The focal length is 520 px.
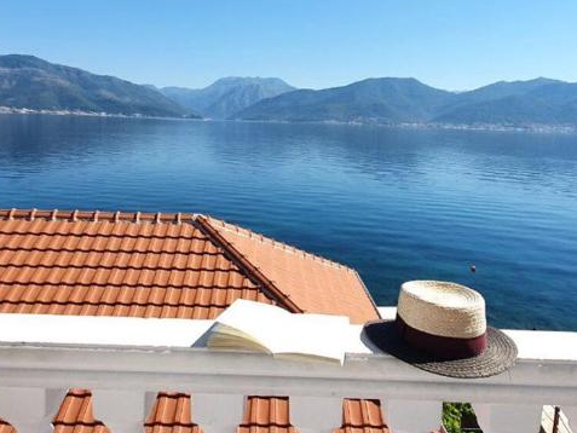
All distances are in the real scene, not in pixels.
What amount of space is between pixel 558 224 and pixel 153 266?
171ft

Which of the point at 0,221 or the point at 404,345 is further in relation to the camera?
the point at 0,221

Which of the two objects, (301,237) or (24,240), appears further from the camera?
(301,237)

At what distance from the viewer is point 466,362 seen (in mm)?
1278

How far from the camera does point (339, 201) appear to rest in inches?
2317

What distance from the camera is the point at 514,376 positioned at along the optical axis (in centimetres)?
129

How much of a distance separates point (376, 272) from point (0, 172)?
56.3m

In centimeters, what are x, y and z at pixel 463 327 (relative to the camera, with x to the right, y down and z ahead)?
(43, 27, 126)

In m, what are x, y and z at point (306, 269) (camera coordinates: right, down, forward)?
(0.48, 1.29, 12.92)

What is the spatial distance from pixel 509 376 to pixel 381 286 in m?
32.0

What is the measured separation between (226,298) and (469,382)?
6.89 meters

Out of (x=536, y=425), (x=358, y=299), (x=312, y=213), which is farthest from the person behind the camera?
(x=312, y=213)

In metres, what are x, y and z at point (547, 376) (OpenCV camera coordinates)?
(0.64, 0.39, 1.29)

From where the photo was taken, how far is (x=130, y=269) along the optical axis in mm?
8529

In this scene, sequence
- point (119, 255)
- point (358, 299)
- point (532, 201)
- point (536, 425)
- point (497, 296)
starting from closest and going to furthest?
point (536, 425)
point (119, 255)
point (358, 299)
point (497, 296)
point (532, 201)

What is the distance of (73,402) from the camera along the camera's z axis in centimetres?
580

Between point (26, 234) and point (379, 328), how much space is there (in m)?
9.13

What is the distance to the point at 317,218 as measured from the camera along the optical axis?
50308 mm

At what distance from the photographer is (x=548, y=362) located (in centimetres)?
127

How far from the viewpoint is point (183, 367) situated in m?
1.32

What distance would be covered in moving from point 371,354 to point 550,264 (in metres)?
42.9

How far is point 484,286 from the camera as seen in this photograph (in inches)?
1331

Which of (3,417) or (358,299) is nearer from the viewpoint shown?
(3,417)
